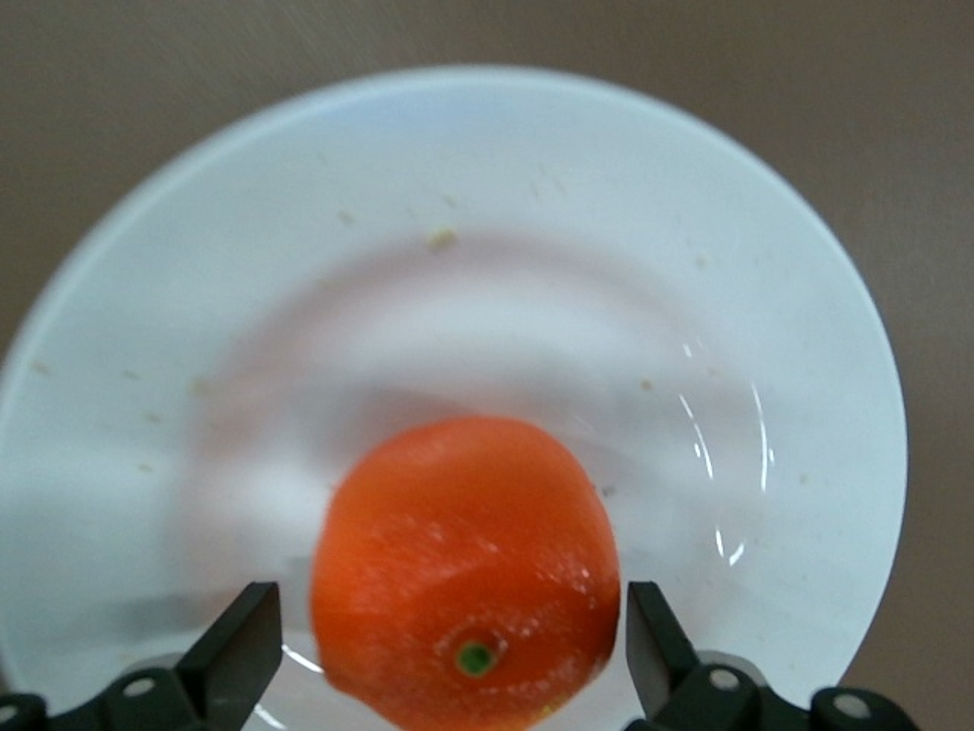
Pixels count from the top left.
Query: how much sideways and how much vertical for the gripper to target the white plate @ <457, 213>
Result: right 0.2 cm, up 10.2 cm
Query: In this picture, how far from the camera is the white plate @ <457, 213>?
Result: approximately 14.3 cm
